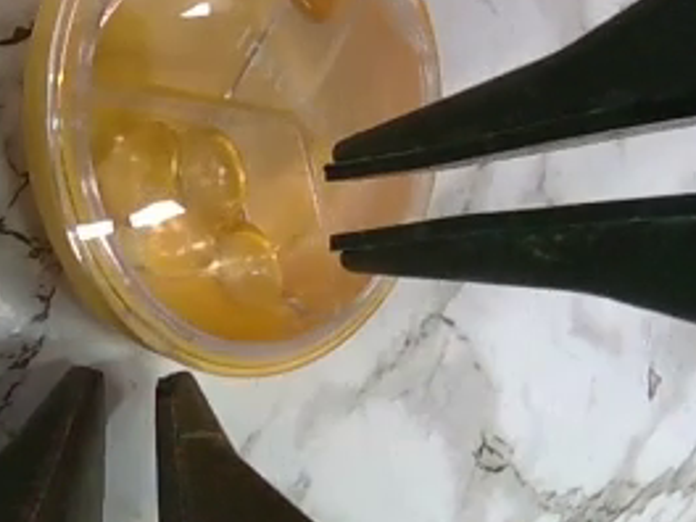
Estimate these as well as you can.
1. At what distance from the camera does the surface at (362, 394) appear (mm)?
around 196 millimeters
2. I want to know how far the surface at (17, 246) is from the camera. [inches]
around 5.5 inches
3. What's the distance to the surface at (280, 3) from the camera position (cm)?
around 15.9 centimeters
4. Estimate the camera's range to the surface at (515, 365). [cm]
around 23.2 centimeters
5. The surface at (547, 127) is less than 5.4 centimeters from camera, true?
no
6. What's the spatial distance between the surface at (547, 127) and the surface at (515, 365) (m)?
around 0.127 meters
